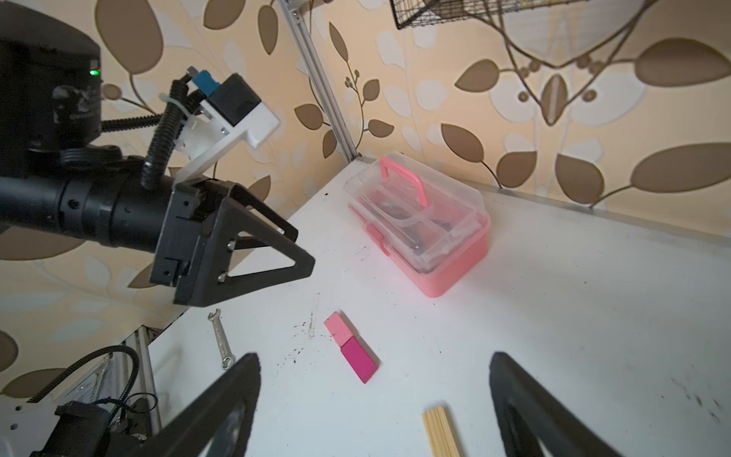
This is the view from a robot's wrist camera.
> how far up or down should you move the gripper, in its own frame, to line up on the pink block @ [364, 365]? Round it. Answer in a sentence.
It's 26 cm down in the gripper's frame.
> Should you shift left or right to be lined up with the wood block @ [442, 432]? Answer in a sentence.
I'm going with right.
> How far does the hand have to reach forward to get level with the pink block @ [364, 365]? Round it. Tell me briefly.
19 cm or so.
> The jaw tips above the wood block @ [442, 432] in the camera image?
Yes.
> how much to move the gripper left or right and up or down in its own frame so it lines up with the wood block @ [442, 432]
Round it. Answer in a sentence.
Move 8 cm right and 26 cm down.
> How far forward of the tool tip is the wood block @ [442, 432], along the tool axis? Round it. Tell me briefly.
Something like 11 cm.
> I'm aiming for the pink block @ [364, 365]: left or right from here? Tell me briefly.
Hmm, left.
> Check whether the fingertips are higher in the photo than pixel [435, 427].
Yes.
